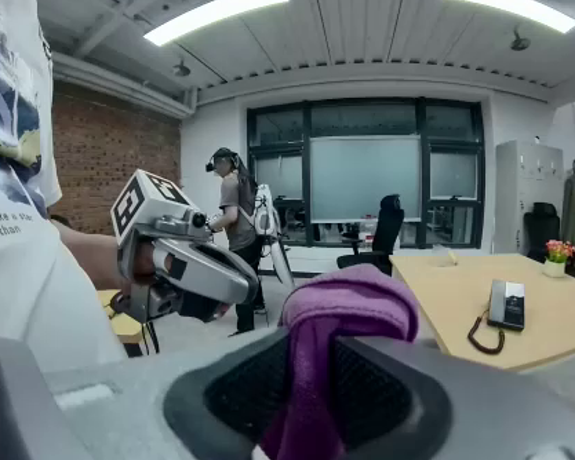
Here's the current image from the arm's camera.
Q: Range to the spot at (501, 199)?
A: Around 177.0 centimetres.
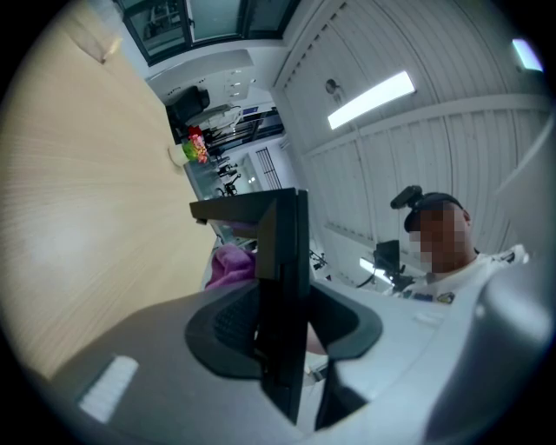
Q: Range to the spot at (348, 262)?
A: Around 305.6 centimetres.
